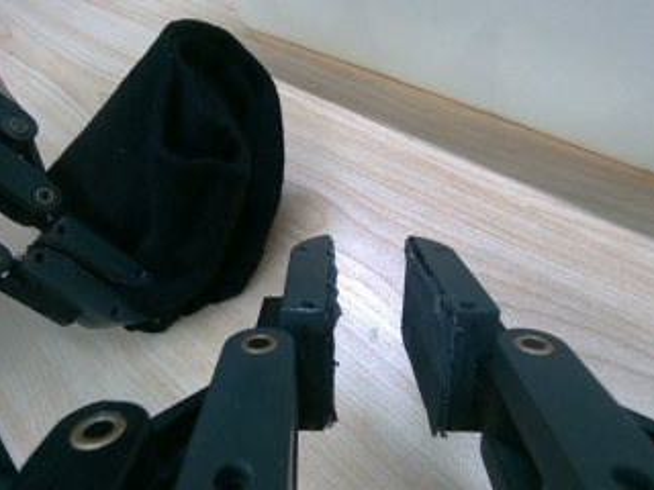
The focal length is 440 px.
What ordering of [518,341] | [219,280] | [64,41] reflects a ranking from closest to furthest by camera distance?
[518,341], [219,280], [64,41]

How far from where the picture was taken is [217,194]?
0.455ft

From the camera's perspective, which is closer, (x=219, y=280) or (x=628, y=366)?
(x=628, y=366)

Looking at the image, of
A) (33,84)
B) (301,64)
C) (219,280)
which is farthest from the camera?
(33,84)

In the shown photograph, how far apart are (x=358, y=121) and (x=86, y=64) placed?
195mm

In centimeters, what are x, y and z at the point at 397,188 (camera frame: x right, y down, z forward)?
(2.7, -2.2, 17.2)

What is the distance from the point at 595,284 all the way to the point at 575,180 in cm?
4.1

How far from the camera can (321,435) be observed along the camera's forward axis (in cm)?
13.0

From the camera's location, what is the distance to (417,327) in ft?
0.296

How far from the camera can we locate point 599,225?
5.71 inches

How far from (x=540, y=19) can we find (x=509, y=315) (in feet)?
0.290

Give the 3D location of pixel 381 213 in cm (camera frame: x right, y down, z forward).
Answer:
(2.0, -1.2, 16.8)

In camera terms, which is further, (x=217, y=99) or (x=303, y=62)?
(x=303, y=62)

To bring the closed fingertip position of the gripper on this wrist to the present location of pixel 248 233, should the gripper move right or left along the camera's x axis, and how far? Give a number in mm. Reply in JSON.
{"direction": "left", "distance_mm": 38}

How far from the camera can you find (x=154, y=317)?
0.496 ft

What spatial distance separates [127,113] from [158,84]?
1.3cm

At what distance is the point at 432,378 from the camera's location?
81mm

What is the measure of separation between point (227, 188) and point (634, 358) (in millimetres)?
128

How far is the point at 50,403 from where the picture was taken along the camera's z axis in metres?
0.157

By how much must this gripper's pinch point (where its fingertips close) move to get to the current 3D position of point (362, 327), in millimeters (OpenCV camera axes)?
(2, 19, 33)

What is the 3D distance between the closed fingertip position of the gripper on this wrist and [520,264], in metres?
0.063

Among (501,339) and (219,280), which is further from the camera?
(219,280)

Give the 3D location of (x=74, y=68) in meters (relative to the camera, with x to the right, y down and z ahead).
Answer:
(-0.160, -0.112, 0.281)

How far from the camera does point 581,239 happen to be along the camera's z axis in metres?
0.144

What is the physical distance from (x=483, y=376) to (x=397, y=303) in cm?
7.3

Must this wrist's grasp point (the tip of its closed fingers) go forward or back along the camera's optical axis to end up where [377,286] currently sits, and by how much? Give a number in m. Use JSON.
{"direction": "forward", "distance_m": 0.040}

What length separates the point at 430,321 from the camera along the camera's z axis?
0.271 feet
